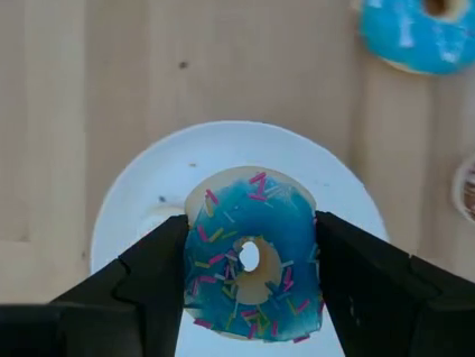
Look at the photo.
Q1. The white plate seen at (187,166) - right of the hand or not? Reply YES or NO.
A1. NO

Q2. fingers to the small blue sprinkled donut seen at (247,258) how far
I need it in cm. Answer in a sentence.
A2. Measured from the fingertips, the small blue sprinkled donut seen at (247,258) is 1.9 centimeters away.

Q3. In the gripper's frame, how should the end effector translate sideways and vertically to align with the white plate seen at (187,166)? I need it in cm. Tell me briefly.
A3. Shift 2.9 centimeters left and 3.6 centimeters down.

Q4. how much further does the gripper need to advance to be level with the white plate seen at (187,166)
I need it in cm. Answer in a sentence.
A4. The forward offset of the white plate seen at (187,166) from the gripper's fingertips along the approach axis is 14.1 centimeters.

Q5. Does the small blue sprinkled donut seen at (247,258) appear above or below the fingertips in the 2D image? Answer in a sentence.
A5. In the 2D image, the small blue sprinkled donut seen at (247,258) is below the fingertips.

